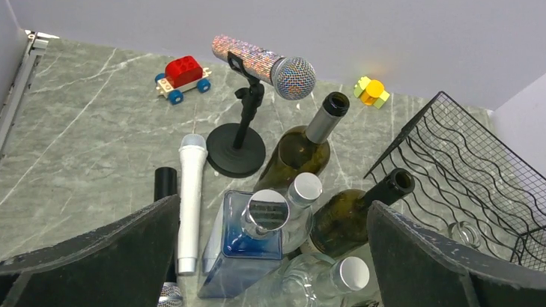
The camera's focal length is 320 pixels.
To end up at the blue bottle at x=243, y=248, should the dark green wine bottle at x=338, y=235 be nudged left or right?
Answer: Left.
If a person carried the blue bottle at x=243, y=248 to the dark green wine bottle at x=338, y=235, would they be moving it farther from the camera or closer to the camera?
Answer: Farther.
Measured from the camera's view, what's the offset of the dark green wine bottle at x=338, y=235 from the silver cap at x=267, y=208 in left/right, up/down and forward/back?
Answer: 8.1 cm to the right, then 5.5 cm down, then 16.0 cm forward.
